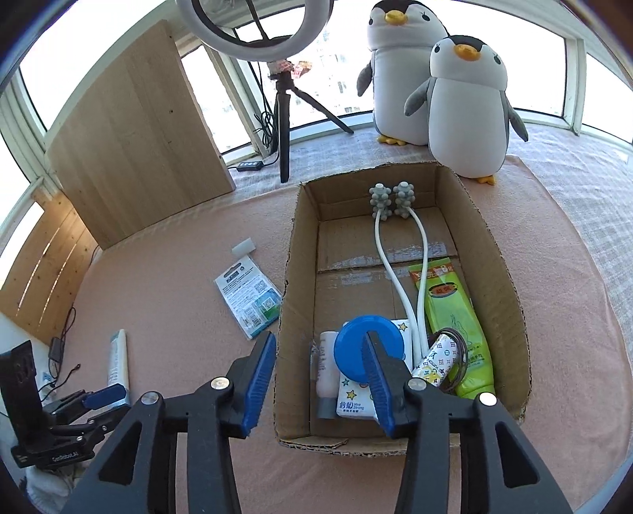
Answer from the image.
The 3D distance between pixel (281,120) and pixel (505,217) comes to 367 mm.
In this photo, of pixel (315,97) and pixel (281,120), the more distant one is pixel (315,97).
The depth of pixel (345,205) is 285 mm.
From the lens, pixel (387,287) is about 231 mm away.
